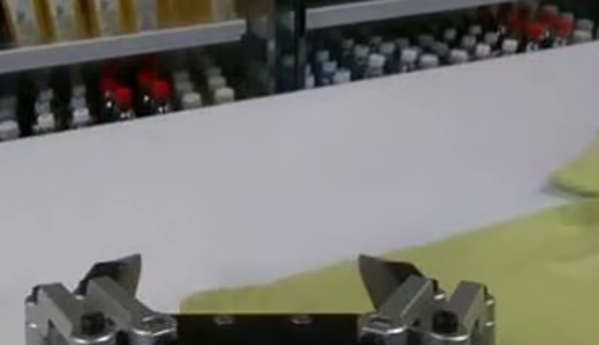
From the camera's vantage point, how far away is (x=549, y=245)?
1.203 ft

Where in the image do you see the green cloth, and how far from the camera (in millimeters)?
[510,298], 324 millimeters

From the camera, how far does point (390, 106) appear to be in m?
0.533

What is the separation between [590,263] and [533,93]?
0.257m

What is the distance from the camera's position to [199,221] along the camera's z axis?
1.222 feet

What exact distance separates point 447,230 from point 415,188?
51mm

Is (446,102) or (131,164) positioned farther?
(446,102)

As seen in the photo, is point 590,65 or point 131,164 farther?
point 590,65

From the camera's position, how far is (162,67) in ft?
3.791

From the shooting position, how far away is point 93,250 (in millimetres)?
340

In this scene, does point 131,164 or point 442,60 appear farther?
point 442,60

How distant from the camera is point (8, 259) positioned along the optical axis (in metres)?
0.328

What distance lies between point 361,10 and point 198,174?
763mm

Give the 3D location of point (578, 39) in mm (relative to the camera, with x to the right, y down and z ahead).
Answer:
(672, -326, 1376)

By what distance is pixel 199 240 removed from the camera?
0.354 m

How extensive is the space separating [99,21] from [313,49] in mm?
550

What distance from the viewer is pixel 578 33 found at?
139.2cm

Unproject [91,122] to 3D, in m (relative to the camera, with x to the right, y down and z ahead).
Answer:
(-0.406, -0.097, 0.988)
